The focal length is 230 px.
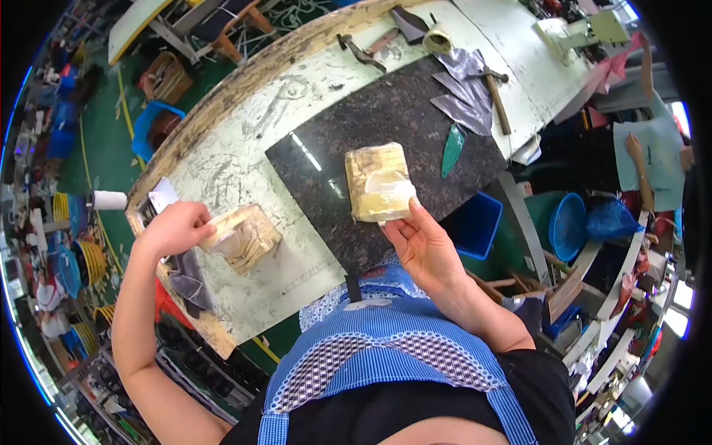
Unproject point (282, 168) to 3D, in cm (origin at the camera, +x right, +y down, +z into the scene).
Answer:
(-14.5, -11.5, 48.8)

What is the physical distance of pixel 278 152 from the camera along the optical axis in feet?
1.59

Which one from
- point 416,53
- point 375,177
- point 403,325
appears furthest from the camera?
point 416,53

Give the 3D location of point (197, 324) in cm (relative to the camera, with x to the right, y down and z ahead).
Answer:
(-41.4, 28.5, 48.4)

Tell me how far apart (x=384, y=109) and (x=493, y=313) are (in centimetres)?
45.0

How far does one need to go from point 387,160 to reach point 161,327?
1484mm

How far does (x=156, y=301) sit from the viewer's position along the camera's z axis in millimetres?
662

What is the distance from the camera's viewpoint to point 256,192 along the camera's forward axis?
0.52 m

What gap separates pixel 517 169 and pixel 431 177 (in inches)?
15.28

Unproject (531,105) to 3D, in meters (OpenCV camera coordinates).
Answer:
(0.578, -0.363, 0.484)

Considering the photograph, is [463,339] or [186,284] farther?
[186,284]

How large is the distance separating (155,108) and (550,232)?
290.2 centimetres

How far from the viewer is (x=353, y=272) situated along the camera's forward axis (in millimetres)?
514

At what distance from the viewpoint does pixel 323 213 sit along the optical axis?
0.50 meters

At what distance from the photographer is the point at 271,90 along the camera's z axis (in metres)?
0.48

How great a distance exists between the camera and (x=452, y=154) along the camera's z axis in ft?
1.56

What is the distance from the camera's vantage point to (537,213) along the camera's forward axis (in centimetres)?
130.2

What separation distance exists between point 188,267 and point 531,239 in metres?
1.61

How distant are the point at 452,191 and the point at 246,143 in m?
0.50

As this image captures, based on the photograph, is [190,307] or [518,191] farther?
[518,191]

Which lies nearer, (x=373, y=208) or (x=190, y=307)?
(x=373, y=208)

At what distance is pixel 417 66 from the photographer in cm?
45.6

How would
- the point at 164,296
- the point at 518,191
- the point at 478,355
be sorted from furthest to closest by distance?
the point at 518,191, the point at 164,296, the point at 478,355
